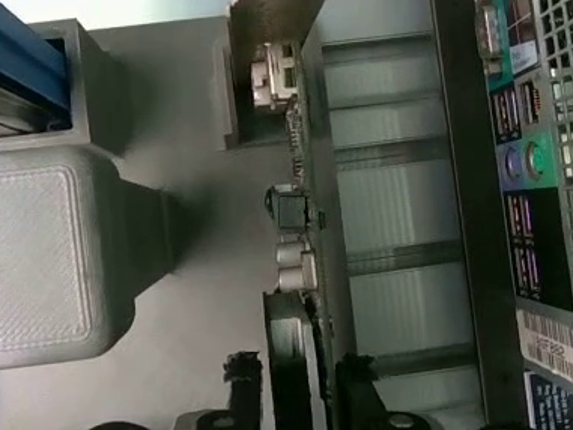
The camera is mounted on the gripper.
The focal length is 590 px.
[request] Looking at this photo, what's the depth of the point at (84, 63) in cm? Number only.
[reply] 17.7
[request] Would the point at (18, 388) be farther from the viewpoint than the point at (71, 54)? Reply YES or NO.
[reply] YES.
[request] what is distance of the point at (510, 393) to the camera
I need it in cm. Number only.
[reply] 21.3
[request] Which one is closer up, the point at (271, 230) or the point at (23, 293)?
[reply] point at (23, 293)
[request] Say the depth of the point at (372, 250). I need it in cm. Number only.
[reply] 22.6
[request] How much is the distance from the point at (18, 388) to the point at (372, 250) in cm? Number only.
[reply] 13.9
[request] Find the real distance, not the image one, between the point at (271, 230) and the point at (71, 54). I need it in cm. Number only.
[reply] 9.1
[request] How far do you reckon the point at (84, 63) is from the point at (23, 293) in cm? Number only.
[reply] 11.9
